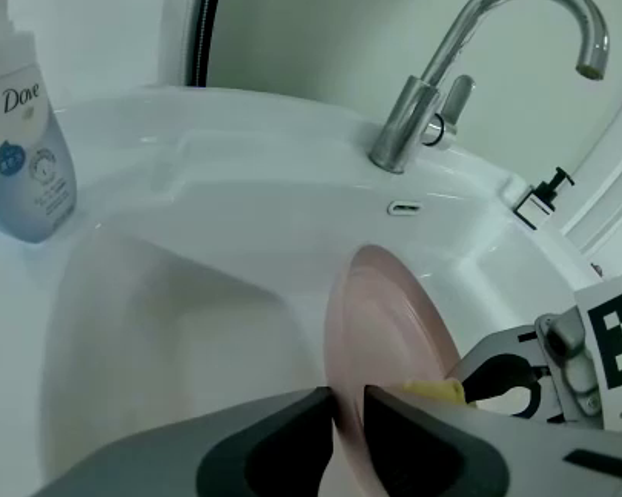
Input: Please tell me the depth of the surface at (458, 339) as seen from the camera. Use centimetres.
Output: 29.1 centimetres.
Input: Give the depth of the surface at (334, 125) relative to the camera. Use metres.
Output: 0.259 metres.
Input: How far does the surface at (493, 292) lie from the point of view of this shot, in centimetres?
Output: 36.4 centimetres.
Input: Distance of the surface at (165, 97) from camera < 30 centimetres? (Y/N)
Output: Y.
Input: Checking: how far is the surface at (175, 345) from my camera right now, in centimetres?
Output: 19.4 centimetres.
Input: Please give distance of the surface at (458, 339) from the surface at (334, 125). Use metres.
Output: 0.347 metres.
